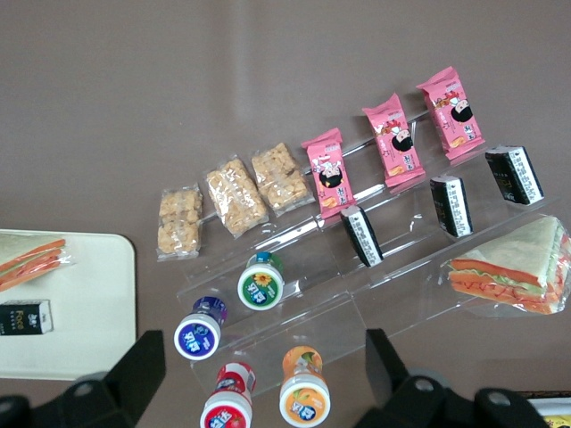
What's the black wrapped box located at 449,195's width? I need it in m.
0.040 m
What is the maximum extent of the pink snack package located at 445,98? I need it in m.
0.120 m
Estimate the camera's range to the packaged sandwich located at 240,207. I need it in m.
0.527 m
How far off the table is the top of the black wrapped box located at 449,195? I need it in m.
0.142 m
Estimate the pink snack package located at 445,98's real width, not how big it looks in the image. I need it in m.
0.052 m
